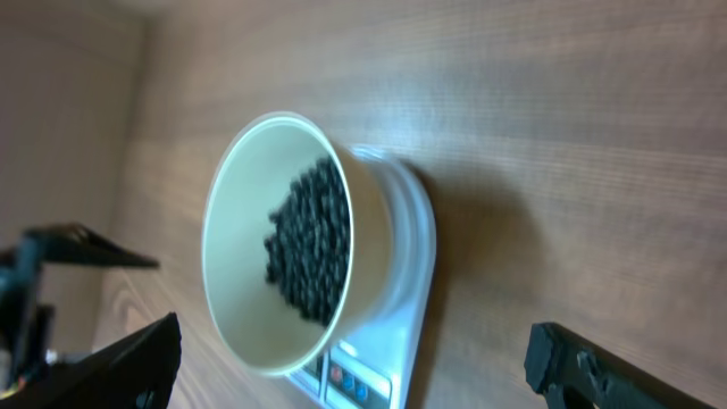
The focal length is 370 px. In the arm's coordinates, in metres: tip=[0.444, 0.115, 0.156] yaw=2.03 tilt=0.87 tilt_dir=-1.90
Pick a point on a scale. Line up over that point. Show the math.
Scale: pixel (357, 376)
Where the gripper would land: (538, 292)
Error right in the image ≈ -0.129 m
Error up in the image ≈ -0.071 m
Image right, in the arm's axes = (cos(yaw), sin(yaw)) = (cos(2.03), sin(2.03)) = (-0.443, 0.896)
Image up, in the arm's axes = (-sin(yaw), cos(yaw)) = (-0.896, -0.443)
Move = error right · image right + error up · image up = -0.129 · (-0.443, 0.896) + (-0.071) · (-0.896, -0.443) = (0.121, -0.084) m
New position = tip + move = (0.444, 0.115) + (0.121, -0.084) = (0.565, 0.031) m
Distance to move = √(0.121² + (-0.084)²) = 0.147 m
Lined up to begin with (within 0.02 m)? 0.147 ≥ 0.02, so no
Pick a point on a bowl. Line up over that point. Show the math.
Bowl: pixel (276, 341)
Where the gripper would land: (538, 292)
Error right in the image ≈ -0.162 m
Error up in the image ≈ -0.041 m
Image right, in the arm's axes = (cos(yaw), sin(yaw)) = (cos(2.03), sin(2.03)) = (-0.443, 0.896)
Image up, in the arm's axes = (-sin(yaw), cos(yaw)) = (-0.896, -0.443)
Move = error right · image right + error up · image up = -0.162 · (-0.443, 0.896) + (-0.041) · (-0.896, -0.443) = (0.109, -0.127) m
New position = tip + move = (0.444, 0.115) + (0.109, -0.127) = (0.553, -0.012) m
Distance to move = √(0.109² + (-0.127)²) = 0.167 m
Lined up to begin with (within 0.02 m)? 0.167 ≥ 0.02, so no
